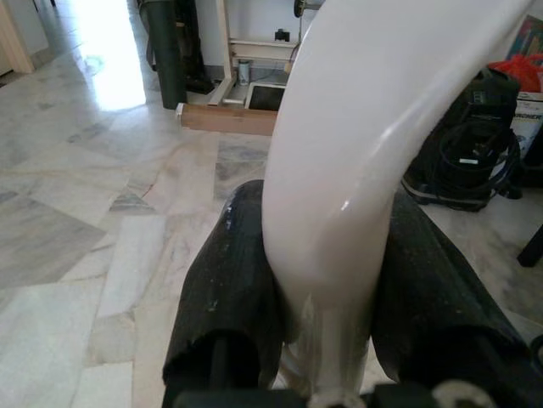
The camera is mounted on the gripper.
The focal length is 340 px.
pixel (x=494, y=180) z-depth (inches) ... 43.4
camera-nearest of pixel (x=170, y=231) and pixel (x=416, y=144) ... pixel (x=416, y=144)
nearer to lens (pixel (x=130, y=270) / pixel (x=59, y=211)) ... pixel (x=130, y=270)
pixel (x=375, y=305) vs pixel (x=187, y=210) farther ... pixel (x=187, y=210)
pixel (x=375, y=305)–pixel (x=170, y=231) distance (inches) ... 40.7
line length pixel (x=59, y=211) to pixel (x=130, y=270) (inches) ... 14.6
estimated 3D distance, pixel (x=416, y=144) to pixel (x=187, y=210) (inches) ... 42.7
